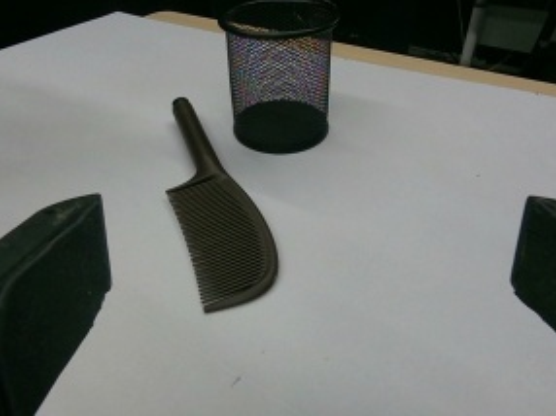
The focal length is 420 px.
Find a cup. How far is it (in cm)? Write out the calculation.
Pixel: (296, 61)
Edges: (230, 75), (329, 75)
Span in the image = 329 - 230 = 99 px
Real span ≈ 7.5 cm
Distance = focal length × real span / span in the image = 420 × 7.5 / 99 = 31.8 cm
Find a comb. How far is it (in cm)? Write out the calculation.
Pixel: (230, 243)
Edges: (175, 211), (244, 190)
Span in the image = √((244 - 175)² + (211 - 190)²) = 72 px
Real span ≈ 4.8 cm
Distance = focal length × real span / span in the image = 420 × 4.8 / 72 = 28.0 cm
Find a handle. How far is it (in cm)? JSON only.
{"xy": [207, 164], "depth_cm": 31.1}
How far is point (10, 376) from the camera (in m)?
0.057
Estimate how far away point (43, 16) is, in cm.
130.9
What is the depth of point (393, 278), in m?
0.239
